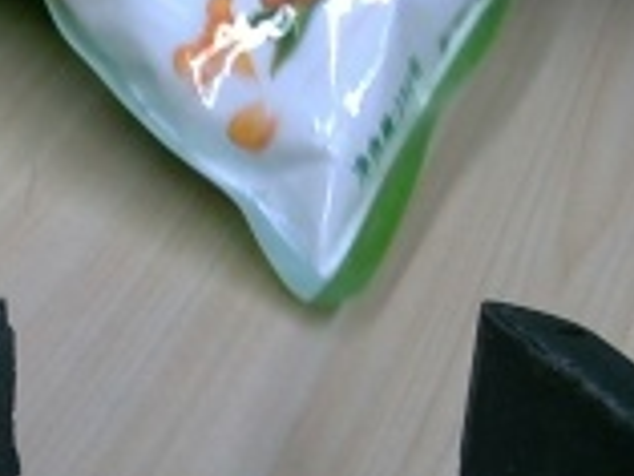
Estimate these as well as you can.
**Question:** Depth reading at the spot at (115, 155)?
**Answer:** I'd estimate 8.3 inches.

**Question:** Now determine: the spot at (236, 449) or the spot at (240, 14), which is farther from the camera?
**Answer:** Probably the spot at (240, 14).

**Question:** What is the distance between the camera and the spot at (111, 102)?
**Answer:** The spot at (111, 102) sits about 8.7 inches away.

